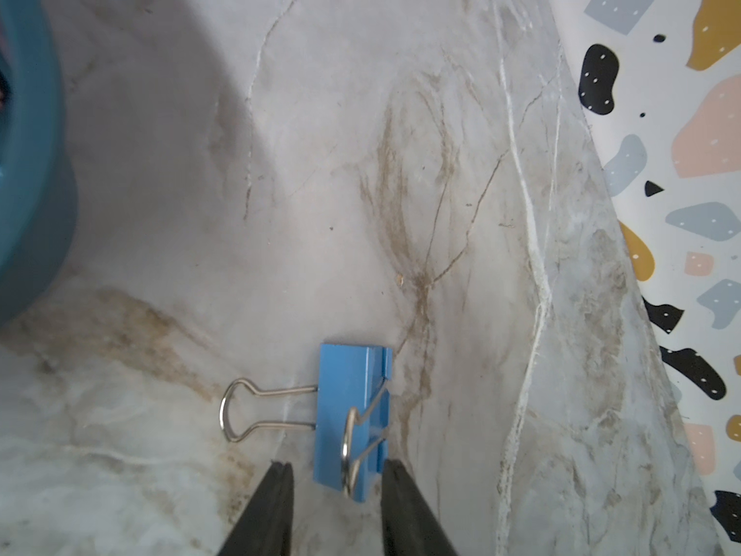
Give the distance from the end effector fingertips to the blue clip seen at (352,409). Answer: Around 2.8 centimeters to the blue clip seen at (352,409).
